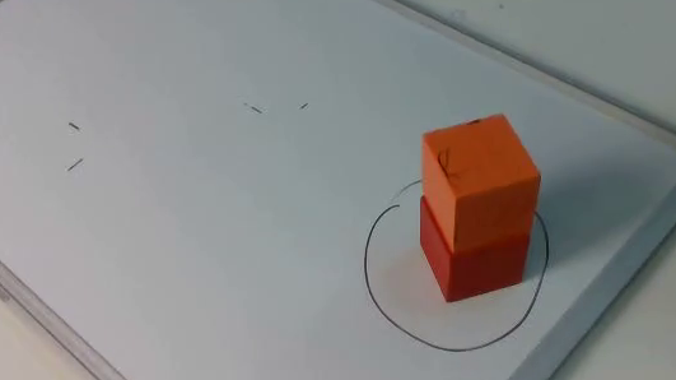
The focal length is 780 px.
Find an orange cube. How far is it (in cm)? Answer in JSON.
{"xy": [480, 174], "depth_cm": 41.4}
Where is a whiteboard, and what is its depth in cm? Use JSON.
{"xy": [214, 107], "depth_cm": 60.4}
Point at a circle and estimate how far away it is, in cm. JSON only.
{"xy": [401, 283], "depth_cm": 49.3}
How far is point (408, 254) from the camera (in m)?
0.508
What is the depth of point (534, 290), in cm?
48.9
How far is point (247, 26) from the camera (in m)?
0.669
